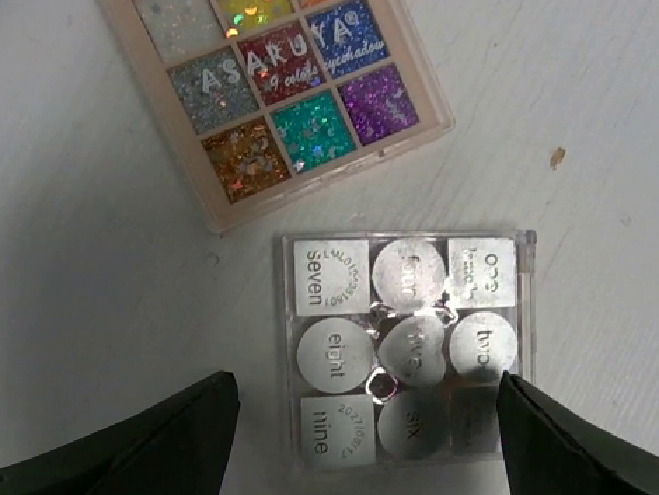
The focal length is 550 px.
**Question:** how much left or right till im lined up with the white palette seen at <410, 349>
**Answer:** Right: 1.2 centimetres.

**Question:** Estimate how far from the lens the multicoloured palette seen at <276, 80> is.
[A] 8.8 centimetres [B] 14.2 centimetres
**Answer:** [B] 14.2 centimetres

**Question:** Is the multicoloured palette seen at <276, 80> on the left or right of the gripper as seen in the photo?
[A] right [B] left
**Answer:** [B] left

**Question:** In the approach direction, what's the distance between the fingertips and the white palette seen at <410, 349>?
**Answer:** 0.9 centimetres.

